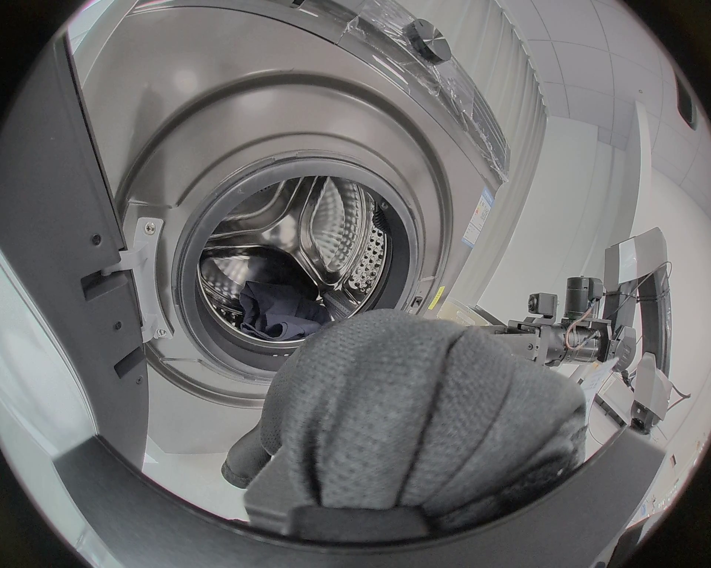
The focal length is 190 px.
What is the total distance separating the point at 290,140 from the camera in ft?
0.443

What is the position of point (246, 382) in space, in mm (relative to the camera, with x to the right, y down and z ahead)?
(-157, 144, 238)

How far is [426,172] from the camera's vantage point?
21.3 centimetres

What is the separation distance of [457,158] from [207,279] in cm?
56.2

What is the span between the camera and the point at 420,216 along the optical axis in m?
0.251

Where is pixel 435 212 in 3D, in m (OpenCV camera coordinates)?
(0.117, -0.104, 0.257)

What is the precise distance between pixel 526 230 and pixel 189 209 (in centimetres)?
275.8

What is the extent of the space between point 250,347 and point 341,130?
31.8 centimetres

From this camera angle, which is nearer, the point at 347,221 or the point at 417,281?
the point at 417,281

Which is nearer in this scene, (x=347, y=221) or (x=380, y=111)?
(x=380, y=111)

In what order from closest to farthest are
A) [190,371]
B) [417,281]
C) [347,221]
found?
[190,371] → [417,281] → [347,221]

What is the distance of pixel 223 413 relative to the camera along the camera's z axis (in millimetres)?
238

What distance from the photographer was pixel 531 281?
5.620ft

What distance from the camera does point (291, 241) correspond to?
45.9cm

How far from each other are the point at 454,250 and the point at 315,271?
1.220 ft

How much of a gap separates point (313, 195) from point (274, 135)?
0.320 metres

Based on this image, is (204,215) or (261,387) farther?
(261,387)

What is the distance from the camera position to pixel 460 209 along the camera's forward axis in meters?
0.271

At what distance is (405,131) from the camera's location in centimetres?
17.1

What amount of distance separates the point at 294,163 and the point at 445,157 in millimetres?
189

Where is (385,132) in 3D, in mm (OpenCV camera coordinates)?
(32, -156, 166)

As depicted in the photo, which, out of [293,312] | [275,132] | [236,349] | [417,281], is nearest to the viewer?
[275,132]

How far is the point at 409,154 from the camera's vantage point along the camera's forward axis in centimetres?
19.2
